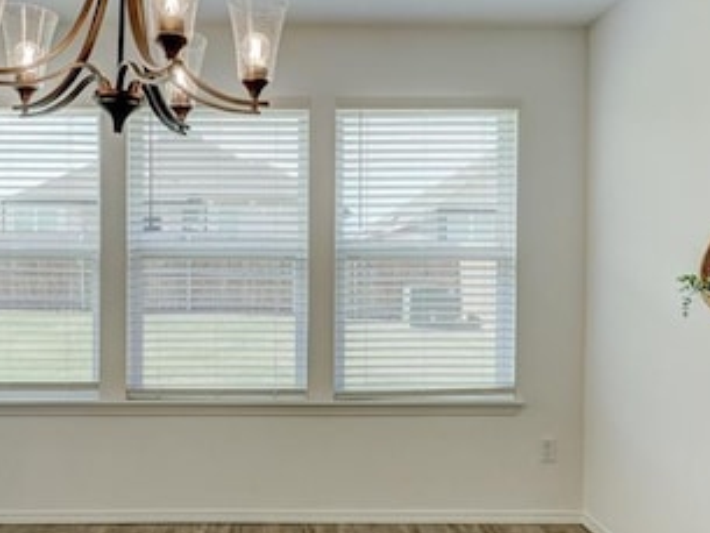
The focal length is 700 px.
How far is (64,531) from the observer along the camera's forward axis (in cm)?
347

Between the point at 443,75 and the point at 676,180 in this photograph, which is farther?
the point at 443,75

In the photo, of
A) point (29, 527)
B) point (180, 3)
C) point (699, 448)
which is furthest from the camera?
point (29, 527)

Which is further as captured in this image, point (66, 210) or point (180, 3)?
point (66, 210)

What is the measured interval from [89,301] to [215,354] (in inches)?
28.5

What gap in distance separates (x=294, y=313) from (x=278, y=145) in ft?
2.94

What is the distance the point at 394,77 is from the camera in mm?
3759

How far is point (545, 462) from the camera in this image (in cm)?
386

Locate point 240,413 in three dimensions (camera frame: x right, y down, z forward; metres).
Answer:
(-0.61, 0.78, 3.69)

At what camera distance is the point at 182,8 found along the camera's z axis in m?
1.57

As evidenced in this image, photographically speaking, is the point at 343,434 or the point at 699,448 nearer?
the point at 699,448

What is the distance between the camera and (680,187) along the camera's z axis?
9.77 ft

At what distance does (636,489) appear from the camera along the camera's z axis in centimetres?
332

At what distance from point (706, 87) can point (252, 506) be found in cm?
286

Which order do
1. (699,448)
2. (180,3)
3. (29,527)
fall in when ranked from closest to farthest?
(180,3), (699,448), (29,527)

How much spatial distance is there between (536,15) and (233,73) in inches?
61.5

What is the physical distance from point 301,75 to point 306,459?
2036mm

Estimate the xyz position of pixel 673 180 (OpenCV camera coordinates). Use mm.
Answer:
(1308, -357, 3030)

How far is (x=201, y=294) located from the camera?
3.68 m

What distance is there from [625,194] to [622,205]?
57 mm

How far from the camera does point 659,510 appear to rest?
3119 mm

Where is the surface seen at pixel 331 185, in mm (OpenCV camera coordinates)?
(-134, -431, 3720)

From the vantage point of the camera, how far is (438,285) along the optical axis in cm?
381
